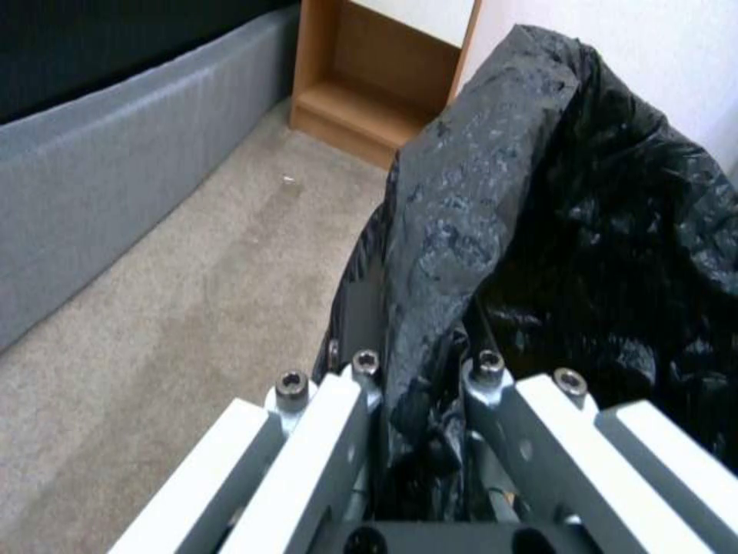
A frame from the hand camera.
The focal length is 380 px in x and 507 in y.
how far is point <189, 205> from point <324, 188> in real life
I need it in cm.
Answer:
about 28.7 centimetres
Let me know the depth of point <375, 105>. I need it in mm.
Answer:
about 1084 millimetres
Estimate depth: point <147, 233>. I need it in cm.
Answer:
about 63.7 centimetres
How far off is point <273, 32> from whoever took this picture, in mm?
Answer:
about 881 millimetres
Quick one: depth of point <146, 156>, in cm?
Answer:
about 58.4 centimetres
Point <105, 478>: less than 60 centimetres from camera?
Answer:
yes
